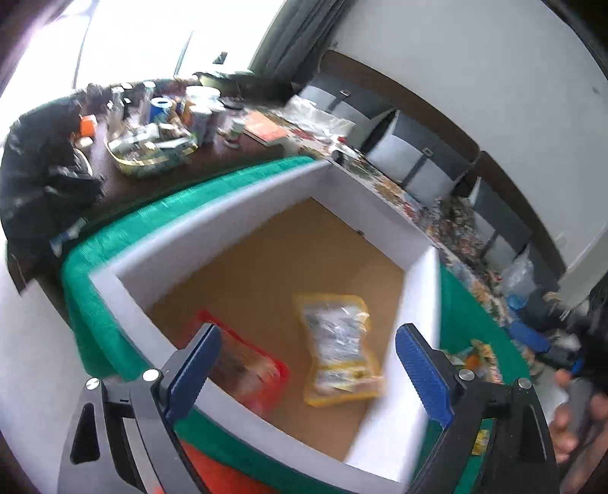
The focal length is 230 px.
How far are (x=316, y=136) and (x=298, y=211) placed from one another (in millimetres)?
874

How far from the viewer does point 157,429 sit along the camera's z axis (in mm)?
41

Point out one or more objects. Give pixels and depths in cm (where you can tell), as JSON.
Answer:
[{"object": "white-walled box", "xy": [243, 205], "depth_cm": 30.8}, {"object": "yellow-edged clear snack bag", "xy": [340, 350]}, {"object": "black bag", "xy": [34, 167]}, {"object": "green cloth", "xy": [87, 304]}, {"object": "red snack bag", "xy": [247, 365]}, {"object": "basket", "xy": [152, 152], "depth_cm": 42.8}]

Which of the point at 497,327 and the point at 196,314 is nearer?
the point at 196,314

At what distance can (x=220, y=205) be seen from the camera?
26.6 cm

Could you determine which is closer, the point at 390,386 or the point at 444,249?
the point at 390,386

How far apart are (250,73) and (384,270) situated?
1.472 metres

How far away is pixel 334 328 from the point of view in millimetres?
306

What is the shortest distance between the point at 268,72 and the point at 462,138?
4.463 feet

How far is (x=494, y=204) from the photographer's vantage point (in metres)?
1.075

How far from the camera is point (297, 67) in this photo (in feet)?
4.179

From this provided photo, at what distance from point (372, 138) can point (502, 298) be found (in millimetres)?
1318

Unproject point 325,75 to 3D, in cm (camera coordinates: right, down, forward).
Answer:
(12.8, -123.5, 120.5)

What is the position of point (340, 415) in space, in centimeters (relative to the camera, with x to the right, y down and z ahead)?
(4.4, 20.1, 25.3)

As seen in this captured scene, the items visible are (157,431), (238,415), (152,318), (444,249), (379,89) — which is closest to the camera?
(157,431)

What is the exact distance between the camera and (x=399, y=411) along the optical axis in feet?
0.678

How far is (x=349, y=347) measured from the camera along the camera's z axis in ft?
0.942

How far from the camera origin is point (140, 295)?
20.5 centimetres
